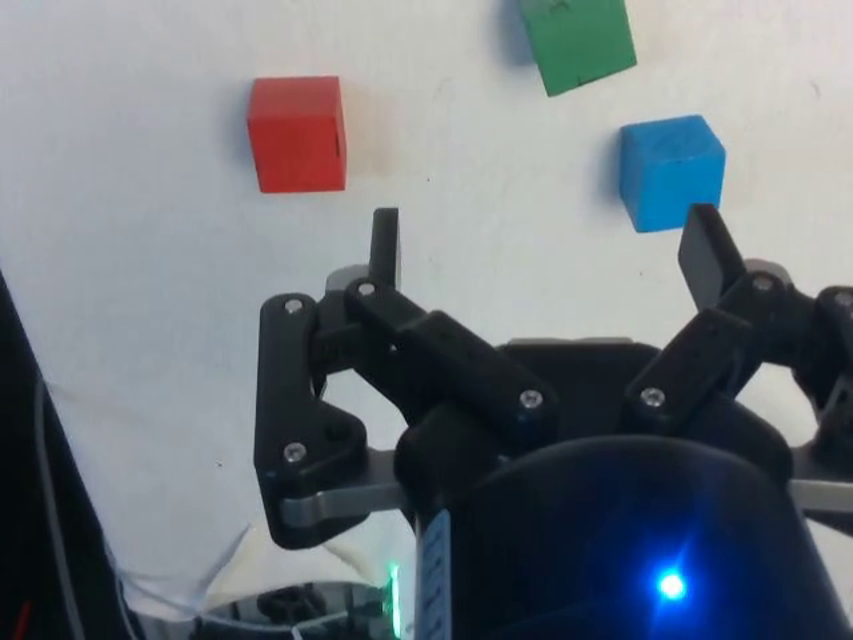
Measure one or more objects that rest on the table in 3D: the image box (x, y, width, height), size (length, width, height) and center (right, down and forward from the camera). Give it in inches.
1. red cube: [248, 76, 99, 117], [2.0, 2.0, 2.0], [-2.9, -4.4, 19.0] in
2. blue cube: [620, 115, 106, 117], [2.0, 2.0, 2.0], [5.9, -3.7, 20.0] in

